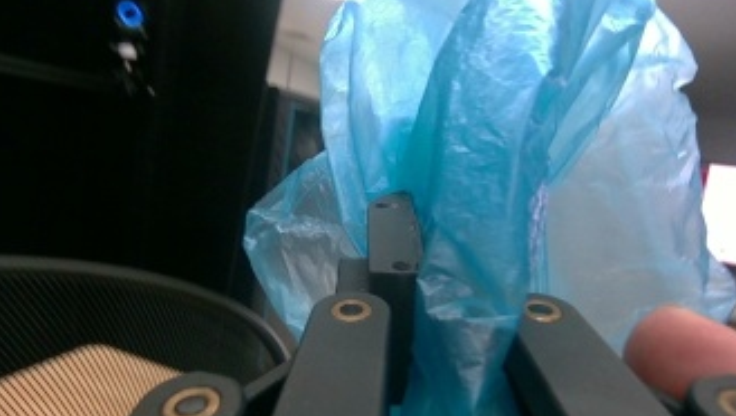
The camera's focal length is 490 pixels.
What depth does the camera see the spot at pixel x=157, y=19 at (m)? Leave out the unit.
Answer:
1.449
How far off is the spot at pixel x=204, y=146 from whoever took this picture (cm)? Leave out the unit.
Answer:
151.0
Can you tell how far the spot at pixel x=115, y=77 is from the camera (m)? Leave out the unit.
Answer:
1.383
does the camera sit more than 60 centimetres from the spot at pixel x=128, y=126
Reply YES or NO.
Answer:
YES
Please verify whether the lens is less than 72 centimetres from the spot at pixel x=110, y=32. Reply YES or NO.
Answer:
NO
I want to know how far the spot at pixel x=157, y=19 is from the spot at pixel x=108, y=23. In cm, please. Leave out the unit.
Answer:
13.6
